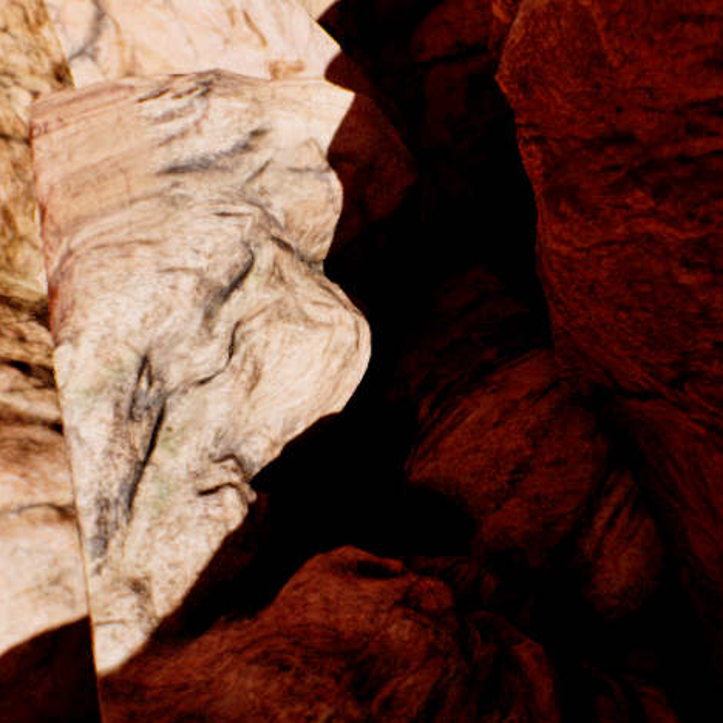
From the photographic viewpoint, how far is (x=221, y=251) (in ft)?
25.3

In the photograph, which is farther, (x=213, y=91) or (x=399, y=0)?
(x=399, y=0)

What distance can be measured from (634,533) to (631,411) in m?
3.74

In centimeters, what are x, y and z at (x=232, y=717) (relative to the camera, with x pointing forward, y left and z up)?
(538, 127, -359)

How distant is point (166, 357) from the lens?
7.52 meters

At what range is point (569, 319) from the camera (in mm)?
7210

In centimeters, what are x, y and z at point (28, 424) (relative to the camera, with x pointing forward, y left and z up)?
(793, 490, -90)

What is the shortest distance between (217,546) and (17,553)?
2.35 m

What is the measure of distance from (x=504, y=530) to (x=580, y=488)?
1950 millimetres

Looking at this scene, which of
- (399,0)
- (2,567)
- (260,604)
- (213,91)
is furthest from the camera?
(399,0)

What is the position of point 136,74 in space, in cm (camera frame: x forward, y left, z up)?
(1106, 490, 635)

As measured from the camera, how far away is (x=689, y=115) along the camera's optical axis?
432 centimetres

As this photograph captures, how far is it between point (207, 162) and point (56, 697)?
25.1 feet

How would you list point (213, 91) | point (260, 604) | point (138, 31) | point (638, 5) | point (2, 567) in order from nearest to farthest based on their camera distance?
point (638, 5)
point (2, 567)
point (260, 604)
point (213, 91)
point (138, 31)

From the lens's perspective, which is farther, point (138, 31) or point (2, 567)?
point (138, 31)

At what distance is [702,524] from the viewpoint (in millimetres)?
6474

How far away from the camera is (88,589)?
21.0ft

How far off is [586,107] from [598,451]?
25.5 ft

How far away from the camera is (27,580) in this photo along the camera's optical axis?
21.9 ft

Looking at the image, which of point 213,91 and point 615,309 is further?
point 213,91

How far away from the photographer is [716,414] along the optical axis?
524cm

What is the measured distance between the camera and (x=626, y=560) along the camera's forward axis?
32.7 feet

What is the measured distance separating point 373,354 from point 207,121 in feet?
29.1
